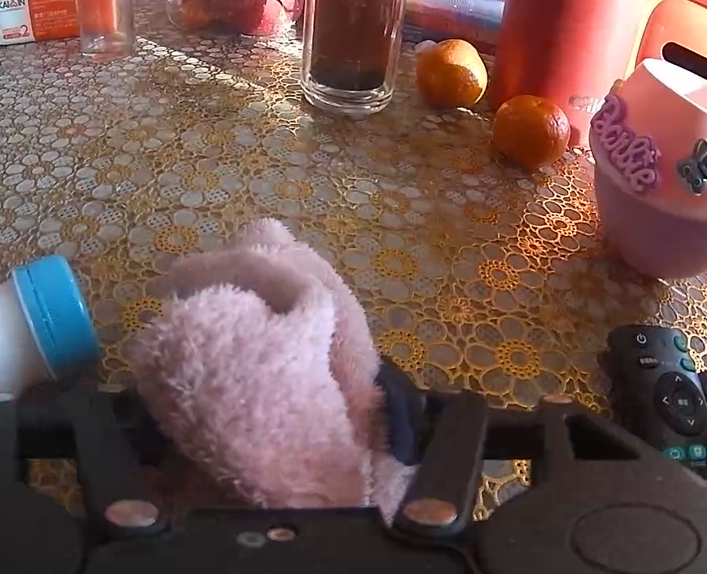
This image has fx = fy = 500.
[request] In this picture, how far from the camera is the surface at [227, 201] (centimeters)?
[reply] Approx. 23.5 centimeters
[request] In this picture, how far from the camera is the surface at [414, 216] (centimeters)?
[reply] Approx. 24.8 centimeters
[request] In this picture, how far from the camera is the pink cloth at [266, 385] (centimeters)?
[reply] Approx. 7.8 centimeters
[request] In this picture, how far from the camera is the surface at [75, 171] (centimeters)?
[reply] Approx. 23.8 centimeters
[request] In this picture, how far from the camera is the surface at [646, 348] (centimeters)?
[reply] Approx. 18.1 centimeters
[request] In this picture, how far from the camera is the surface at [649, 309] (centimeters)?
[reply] Approx. 22.5 centimeters
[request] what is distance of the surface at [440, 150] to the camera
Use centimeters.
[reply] Approx. 29.8 centimeters
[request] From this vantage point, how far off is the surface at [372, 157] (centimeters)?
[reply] Approx. 28.2 centimeters
